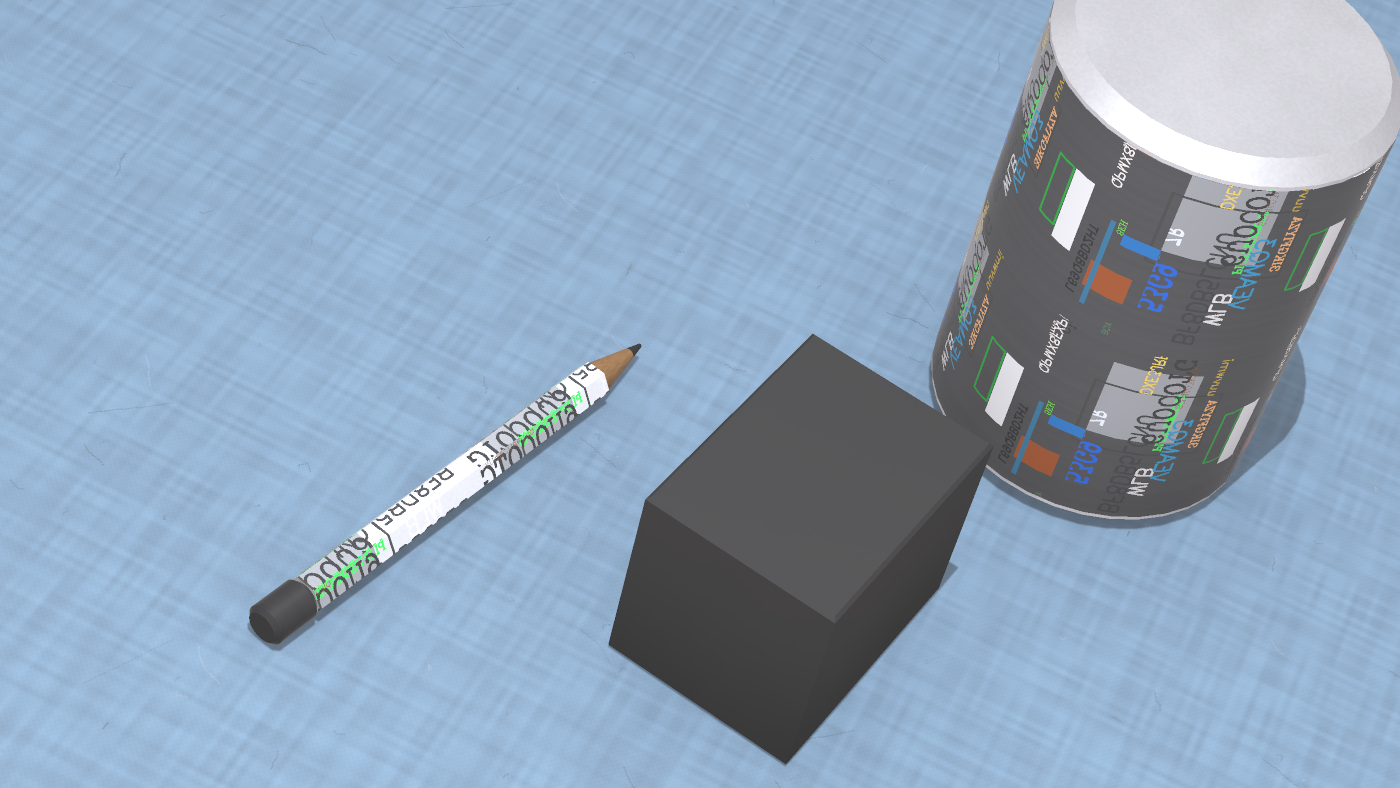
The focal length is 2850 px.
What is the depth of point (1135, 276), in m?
0.574
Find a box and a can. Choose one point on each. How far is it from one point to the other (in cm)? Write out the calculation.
Box: at (796, 545), depth ≈ 54.6 cm
Can: at (1159, 241), depth ≈ 56.5 cm
Gap in the image plane ≈ 9.4 cm
Depth gap = 56.5 − 54.6 = 1.9 cm
Distance = √(gap in the image plane² + depth gap²) = √(9.4² + 1.9²) = 9.6 cm
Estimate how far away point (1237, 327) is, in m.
0.583
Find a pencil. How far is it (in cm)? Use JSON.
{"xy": [433, 499], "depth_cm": 58.9}
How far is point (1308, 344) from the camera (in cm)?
68.0
